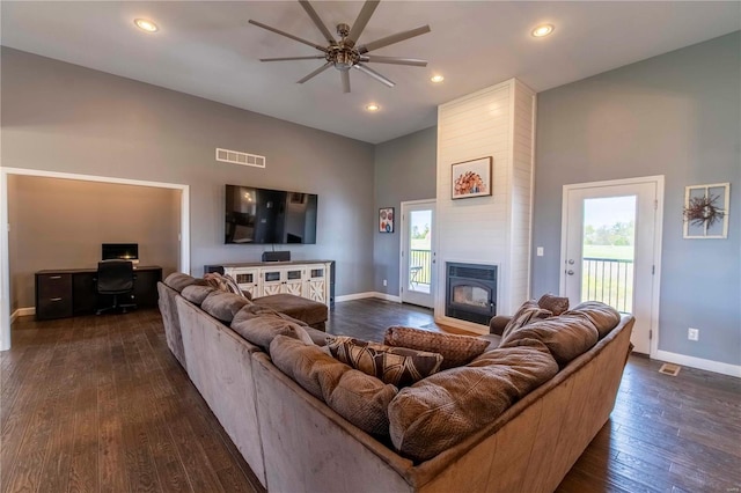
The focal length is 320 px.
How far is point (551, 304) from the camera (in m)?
2.45
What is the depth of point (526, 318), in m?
2.01
